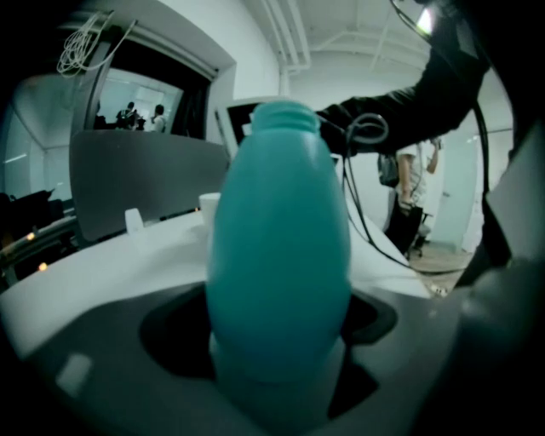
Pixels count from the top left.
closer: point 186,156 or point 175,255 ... Point 175,255.
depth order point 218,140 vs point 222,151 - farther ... Point 218,140.
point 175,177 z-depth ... 31 cm.
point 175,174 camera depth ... 31 cm.
